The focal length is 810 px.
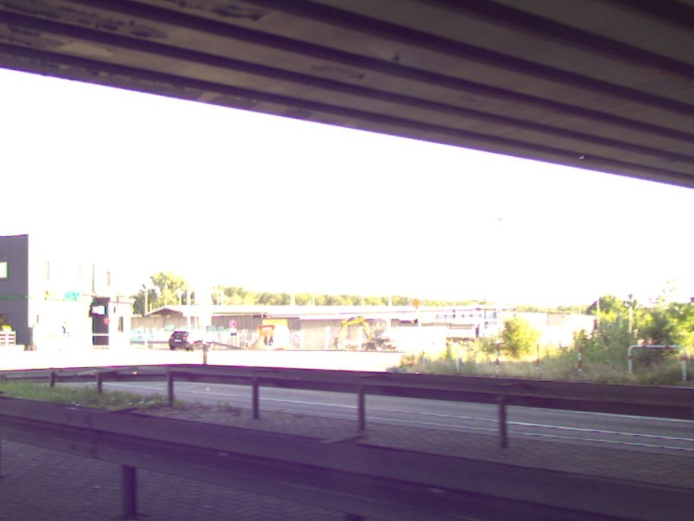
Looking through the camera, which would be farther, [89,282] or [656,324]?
[89,282]

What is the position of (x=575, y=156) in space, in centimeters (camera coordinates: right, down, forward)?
(463, -205, 1809)

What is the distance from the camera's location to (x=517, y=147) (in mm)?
16996

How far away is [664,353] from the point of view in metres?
28.0

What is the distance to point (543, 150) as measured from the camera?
1735 cm

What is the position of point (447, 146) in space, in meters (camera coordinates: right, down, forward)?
(1.85, -2.13, 16.41)

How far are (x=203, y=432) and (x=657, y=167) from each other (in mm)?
14451

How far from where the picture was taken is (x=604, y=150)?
1761cm

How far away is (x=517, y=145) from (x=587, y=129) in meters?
1.55

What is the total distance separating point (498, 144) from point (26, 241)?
132 ft

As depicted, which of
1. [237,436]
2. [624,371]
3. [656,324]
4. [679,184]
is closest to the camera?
[237,436]

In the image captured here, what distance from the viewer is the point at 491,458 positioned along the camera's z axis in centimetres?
846

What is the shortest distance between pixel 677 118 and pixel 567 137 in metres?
1.84

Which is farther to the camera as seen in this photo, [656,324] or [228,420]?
[656,324]

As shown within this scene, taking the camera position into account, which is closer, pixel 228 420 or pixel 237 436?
pixel 237 436

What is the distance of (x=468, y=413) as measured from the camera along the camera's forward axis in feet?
50.8

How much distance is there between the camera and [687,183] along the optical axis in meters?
21.6

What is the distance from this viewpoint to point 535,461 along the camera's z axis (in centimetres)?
827

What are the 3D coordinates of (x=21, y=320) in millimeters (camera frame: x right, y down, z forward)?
(-20727, 3657, 48732)

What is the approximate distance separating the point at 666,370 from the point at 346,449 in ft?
66.0

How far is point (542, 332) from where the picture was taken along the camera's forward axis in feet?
133

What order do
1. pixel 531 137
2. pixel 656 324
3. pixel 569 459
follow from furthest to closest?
pixel 656 324
pixel 531 137
pixel 569 459

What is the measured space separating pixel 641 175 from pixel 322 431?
12.7 meters
